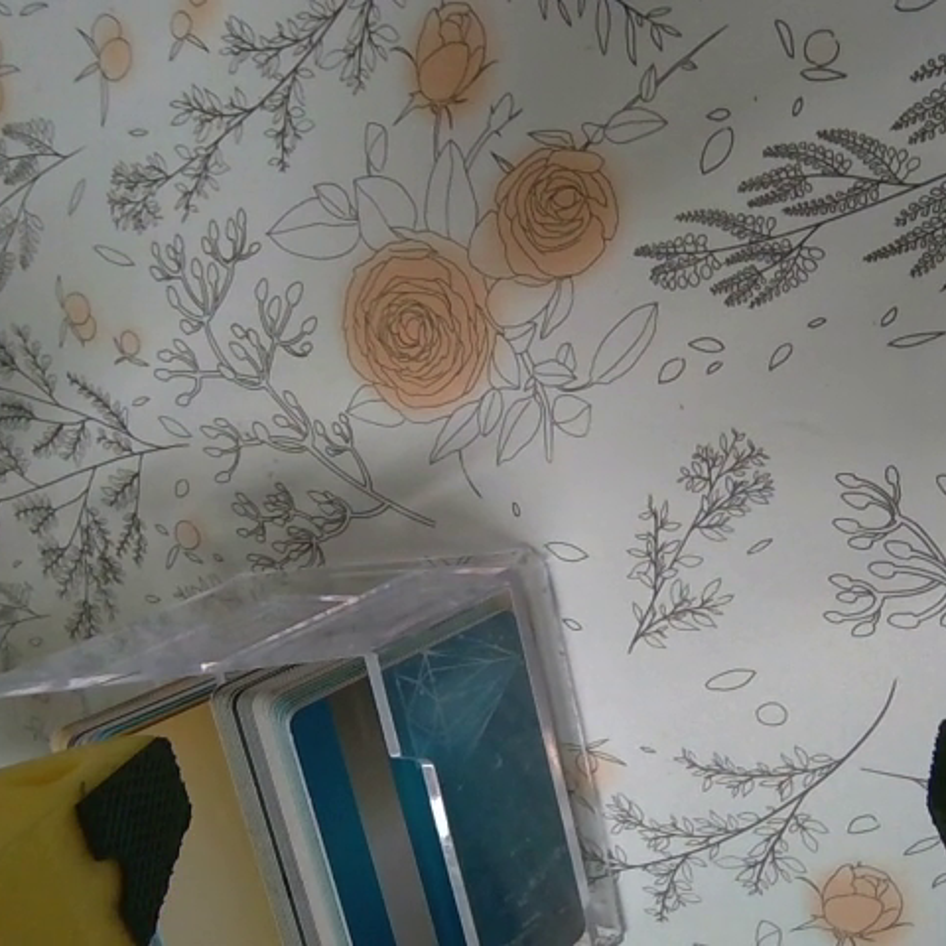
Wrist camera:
1. Measure the gap from the fingertips to the rack at [306, 615]. In inches, please. Return JSON.
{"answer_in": 4.4}
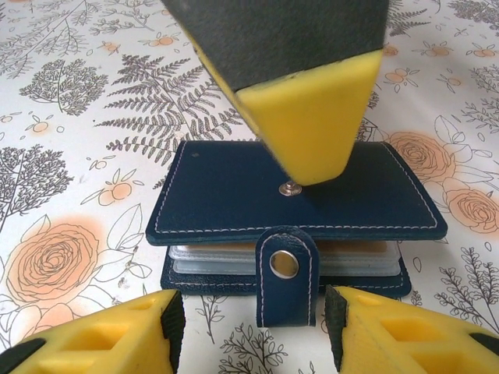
2. Measure the gap from the fingertips to the strap. In inches, please. Return JSON.
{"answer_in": 0.5}
